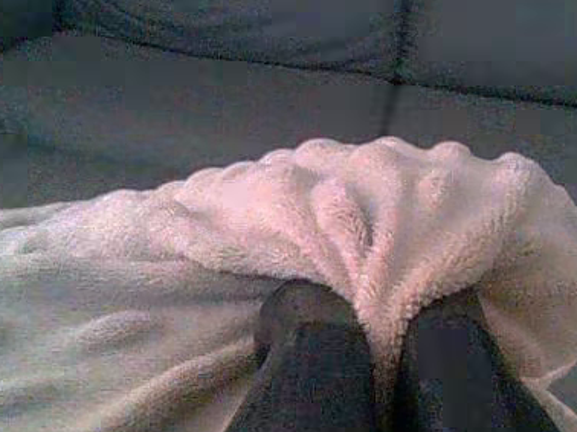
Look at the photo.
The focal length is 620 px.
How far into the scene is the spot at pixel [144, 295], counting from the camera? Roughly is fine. ~11 cm
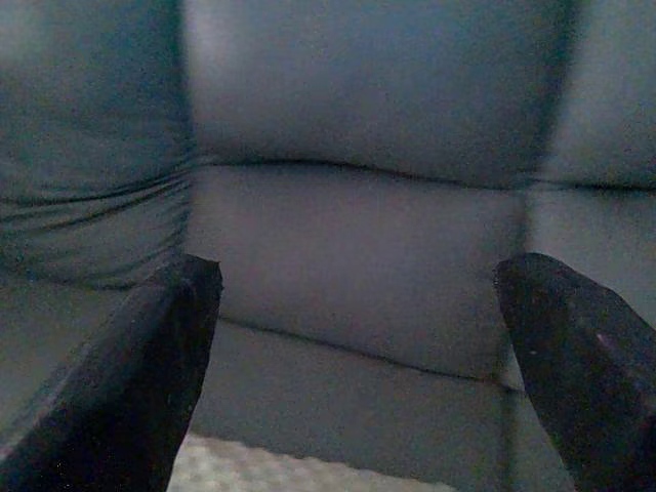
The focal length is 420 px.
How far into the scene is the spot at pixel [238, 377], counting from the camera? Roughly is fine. ~56 cm
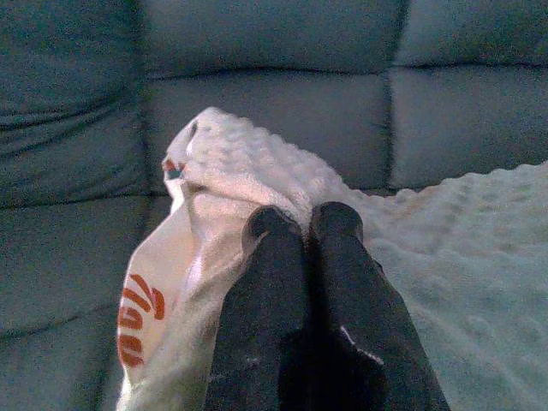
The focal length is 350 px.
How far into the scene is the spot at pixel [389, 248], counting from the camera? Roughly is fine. ~11 cm
